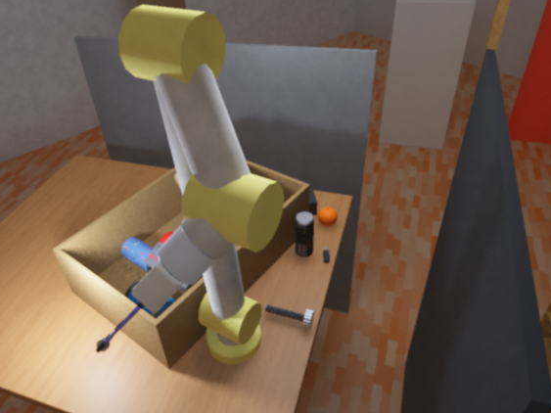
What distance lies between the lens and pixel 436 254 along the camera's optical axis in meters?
1.55

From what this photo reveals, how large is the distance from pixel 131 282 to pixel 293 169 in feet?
2.65

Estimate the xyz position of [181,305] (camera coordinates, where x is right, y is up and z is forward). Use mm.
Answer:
(-211, -222, 1017)

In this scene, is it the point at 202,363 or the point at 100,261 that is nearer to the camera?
the point at 202,363

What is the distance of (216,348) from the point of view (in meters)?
1.07

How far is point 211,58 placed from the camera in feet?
2.06

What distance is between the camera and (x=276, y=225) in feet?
2.21

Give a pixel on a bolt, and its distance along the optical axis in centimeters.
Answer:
(294, 315), 115.1 centimeters

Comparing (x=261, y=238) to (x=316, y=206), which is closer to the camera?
(x=261, y=238)

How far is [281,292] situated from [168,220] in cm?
46.6

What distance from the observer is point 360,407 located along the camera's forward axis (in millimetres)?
1909

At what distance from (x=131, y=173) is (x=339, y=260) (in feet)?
3.18

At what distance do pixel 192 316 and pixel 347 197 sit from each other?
713 mm

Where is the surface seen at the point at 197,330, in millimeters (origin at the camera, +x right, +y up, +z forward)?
(-191, -301, 1110)

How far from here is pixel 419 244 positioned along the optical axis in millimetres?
2625

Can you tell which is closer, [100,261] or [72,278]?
[72,278]

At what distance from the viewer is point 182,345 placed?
1081mm

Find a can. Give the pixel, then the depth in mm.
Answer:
[303,234], 1283 mm

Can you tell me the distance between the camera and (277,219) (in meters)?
0.67
